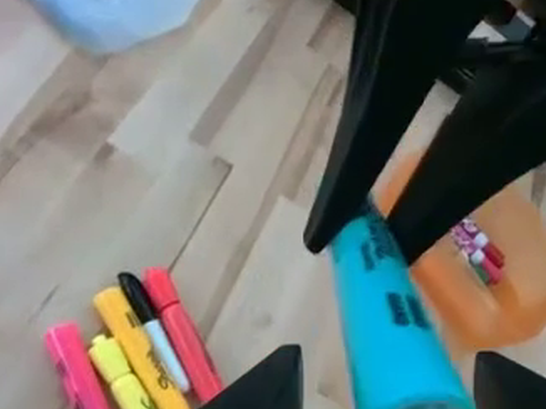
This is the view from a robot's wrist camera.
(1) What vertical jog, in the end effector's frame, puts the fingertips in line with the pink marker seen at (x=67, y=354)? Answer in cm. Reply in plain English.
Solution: The TCP, moving up or down in the gripper's own frame to center on the pink marker seen at (x=67, y=354), needs to go 9.3 cm down.
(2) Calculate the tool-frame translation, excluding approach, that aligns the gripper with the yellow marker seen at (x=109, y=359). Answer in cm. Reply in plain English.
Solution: In the gripper's frame, pointing the fingers straight at the yellow marker seen at (x=109, y=359) calls for a shift of 15.2 cm to the left and 10.1 cm down.
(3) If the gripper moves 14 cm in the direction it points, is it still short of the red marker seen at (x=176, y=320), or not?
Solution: Yes
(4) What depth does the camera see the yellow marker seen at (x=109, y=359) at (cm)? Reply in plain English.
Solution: The yellow marker seen at (x=109, y=359) sits about 32.3 cm away.
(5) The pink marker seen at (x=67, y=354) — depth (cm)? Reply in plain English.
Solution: About 31.2 cm.
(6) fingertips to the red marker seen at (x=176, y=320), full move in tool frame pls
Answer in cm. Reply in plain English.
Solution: The fingertips will meet the red marker seen at (x=176, y=320) after a gripper-frame move of 12.2 cm to the left, 9.2 cm down and 22.7 cm forward.
